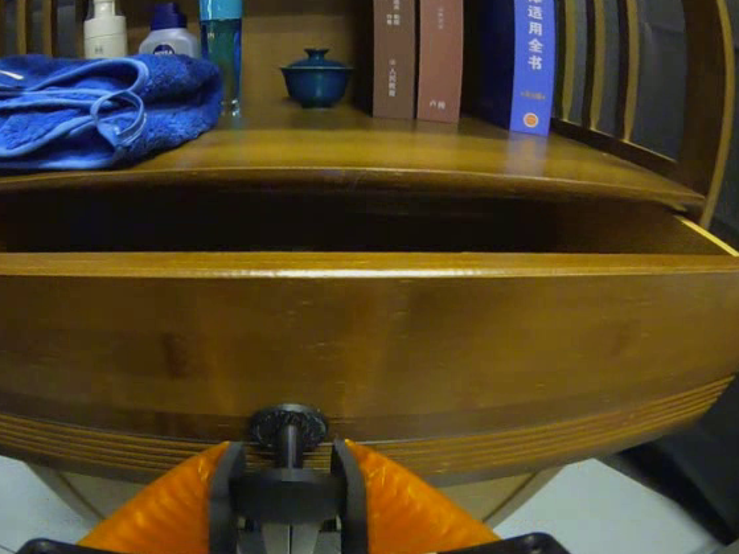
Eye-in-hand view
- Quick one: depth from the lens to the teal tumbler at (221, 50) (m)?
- The depth of the teal tumbler at (221, 50) is 0.324m.
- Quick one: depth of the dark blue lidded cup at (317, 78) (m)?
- The depth of the dark blue lidded cup at (317, 78) is 0.366m.
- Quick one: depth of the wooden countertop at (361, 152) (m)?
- The depth of the wooden countertop at (361, 152) is 0.218m.
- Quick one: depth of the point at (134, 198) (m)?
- The depth of the point at (134, 198) is 0.190m.
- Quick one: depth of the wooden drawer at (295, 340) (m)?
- The depth of the wooden drawer at (295, 340) is 0.122m.
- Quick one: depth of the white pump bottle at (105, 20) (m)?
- The depth of the white pump bottle at (105, 20) is 0.282m.
